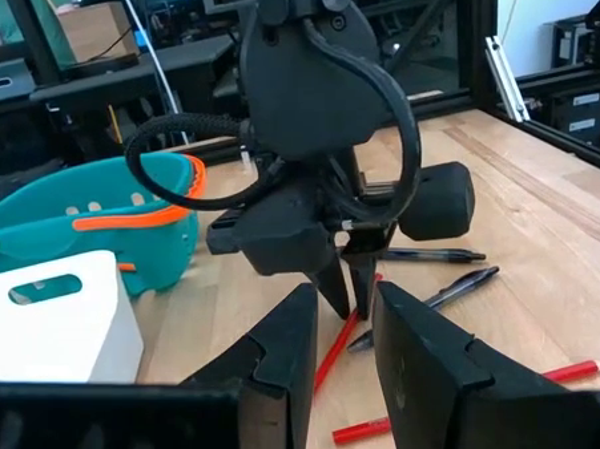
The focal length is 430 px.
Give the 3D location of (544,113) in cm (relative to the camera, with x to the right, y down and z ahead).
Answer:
(43.1, -19.6, 74.6)

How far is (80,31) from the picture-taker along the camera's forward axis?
3.801ft

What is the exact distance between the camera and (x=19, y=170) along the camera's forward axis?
2555 mm

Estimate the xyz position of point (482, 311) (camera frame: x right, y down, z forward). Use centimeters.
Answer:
(13.6, 6.5, 31.7)

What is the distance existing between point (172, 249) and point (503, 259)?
0.300 meters

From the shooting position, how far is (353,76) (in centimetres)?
18.3

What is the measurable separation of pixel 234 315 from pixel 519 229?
27.4 cm

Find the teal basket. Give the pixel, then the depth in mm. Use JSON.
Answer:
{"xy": [77, 229], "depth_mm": 353}

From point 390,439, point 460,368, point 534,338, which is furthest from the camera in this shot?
point 534,338

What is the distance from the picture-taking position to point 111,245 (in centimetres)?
37.8

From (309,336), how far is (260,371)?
0.017m

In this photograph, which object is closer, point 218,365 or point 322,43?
point 218,365

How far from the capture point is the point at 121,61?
1.118 meters

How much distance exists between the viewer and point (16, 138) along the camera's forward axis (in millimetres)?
2455

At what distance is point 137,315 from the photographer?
0.401m

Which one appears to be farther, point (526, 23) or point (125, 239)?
point (526, 23)

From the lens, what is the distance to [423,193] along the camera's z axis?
25.2 cm

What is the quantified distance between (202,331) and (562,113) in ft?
2.378
